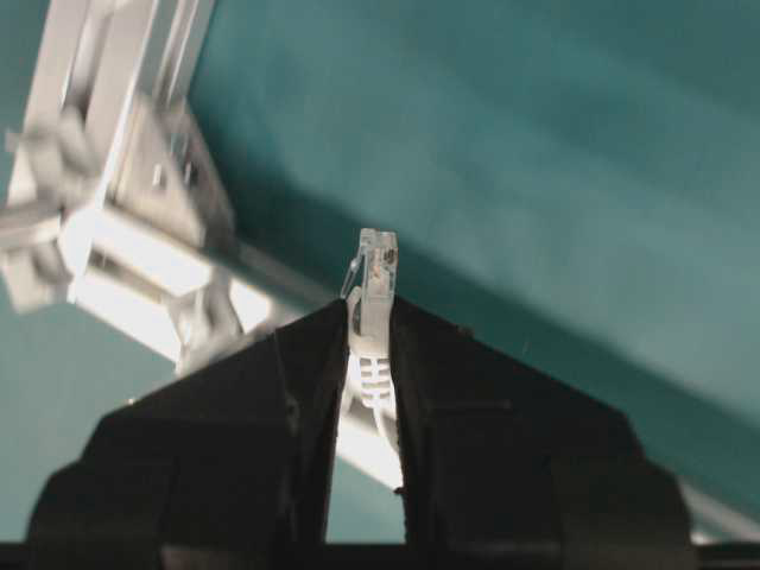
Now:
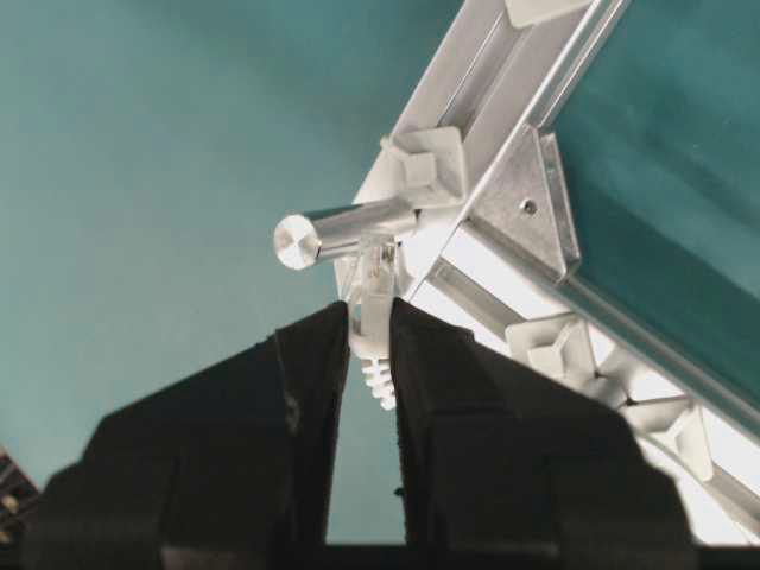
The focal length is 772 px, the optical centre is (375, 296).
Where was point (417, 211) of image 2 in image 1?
[61, 209]
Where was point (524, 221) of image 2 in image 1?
[159, 200]
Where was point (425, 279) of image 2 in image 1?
[87, 273]
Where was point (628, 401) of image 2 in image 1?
hidden
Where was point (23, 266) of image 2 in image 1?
out of view
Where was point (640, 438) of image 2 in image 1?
hidden
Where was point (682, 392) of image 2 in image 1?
hidden
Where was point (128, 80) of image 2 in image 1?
out of view
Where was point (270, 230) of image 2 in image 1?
out of view
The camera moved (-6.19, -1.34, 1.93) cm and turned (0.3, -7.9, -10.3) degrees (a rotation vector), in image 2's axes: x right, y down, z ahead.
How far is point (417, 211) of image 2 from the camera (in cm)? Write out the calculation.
In image 1: (61, 209)
Lens distortion: small
With the camera's turn undone = (61, 209) rotated by (-0.3, 7.9, 10.3) degrees = (198, 174)
Shift in x = 198 - 417 = -219 px
Pixels from centre = 198 - 375 = -177 px
Depth = (focal length * move right - pixels from centre * move ahead) / shift = (772 * (-6.19) - (-177) * 1.93) / (-219) = (-4778.68 - (-341.61)) / (-219) = -4437.07 / (-219) = 20.3 cm
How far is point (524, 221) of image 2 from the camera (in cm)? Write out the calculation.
In image 1: (159, 200)
Lens distortion: small
With the camera's turn undone = (159, 200) rotated by (-0.3, 7.9, 10.3) degrees = (289, 180)
Shift in x = 289 - 524 = -235 px
Pixels from centre = 289 - 375 = -86 px
Depth = (focal length * move right - pixels from centre * move ahead) / shift = (772 * (-6.19) - (-86) * 1.93) / (-235) = (-4778.68 - (-165.98)) / (-235) = -4612.7 / (-235) = 19.6 cm
